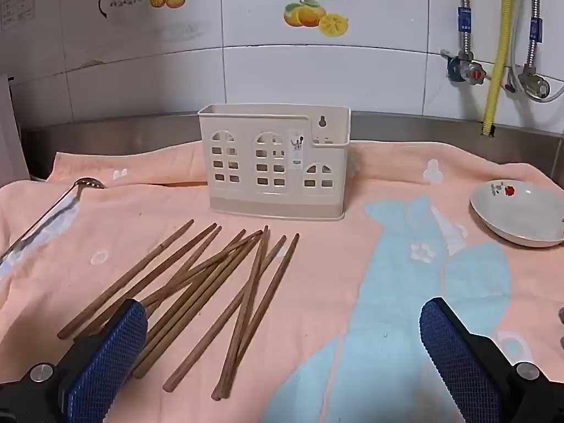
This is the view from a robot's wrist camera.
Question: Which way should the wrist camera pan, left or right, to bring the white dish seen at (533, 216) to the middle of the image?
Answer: right

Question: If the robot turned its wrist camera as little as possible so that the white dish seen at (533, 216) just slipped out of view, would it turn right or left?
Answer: left

